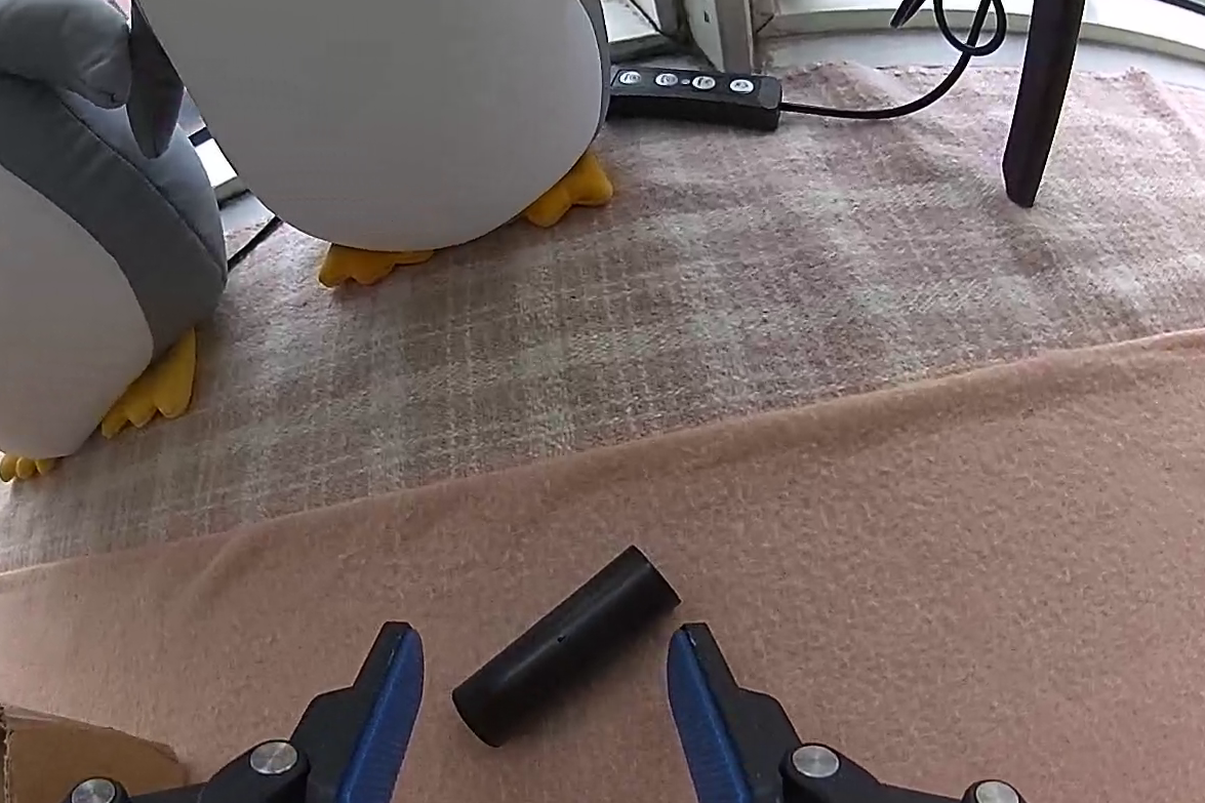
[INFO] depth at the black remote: 19.1 centimeters
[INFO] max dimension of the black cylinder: 5.1 centimeters
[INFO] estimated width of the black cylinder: 1.6 centimeters
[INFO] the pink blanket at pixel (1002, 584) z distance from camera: 11.5 centimeters
